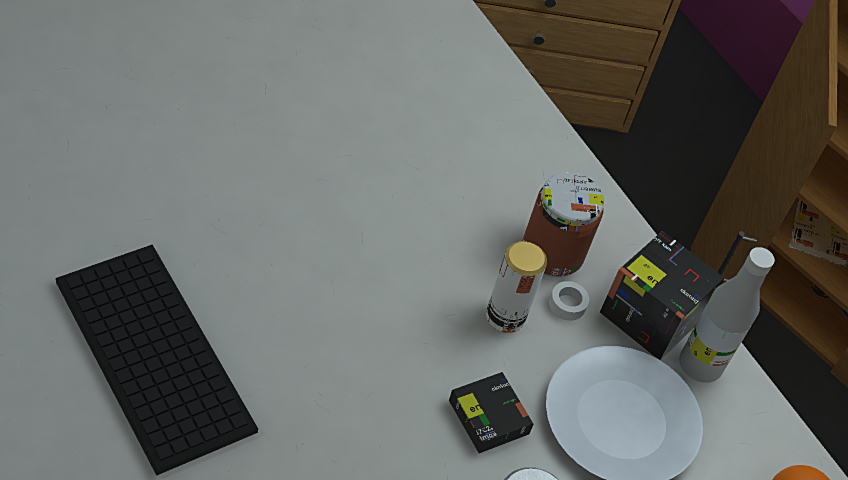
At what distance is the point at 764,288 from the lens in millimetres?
3005

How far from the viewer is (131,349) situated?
167.5 cm

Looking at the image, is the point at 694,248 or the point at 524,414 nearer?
the point at 524,414

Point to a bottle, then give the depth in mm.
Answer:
[726,320], 1695 mm

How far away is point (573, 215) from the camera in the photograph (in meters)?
1.775

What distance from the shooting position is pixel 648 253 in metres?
1.791

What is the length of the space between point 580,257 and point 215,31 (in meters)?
0.649

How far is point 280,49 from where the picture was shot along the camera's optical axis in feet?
6.728

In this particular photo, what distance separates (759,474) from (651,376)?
0.180 m

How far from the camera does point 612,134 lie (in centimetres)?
323.8

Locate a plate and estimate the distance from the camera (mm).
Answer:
(624, 414), 1745 mm

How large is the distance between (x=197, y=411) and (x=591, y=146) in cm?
174.9

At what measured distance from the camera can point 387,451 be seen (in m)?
1.664

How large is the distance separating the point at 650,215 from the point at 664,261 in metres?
1.331

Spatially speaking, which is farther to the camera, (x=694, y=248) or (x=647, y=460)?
(x=694, y=248)

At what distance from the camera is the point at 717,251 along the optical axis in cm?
277.5

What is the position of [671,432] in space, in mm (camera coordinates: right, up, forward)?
(310, -241, 1736)

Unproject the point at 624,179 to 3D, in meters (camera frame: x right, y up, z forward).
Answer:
(0.457, 0.138, 3.156)

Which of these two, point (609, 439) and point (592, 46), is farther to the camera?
point (592, 46)
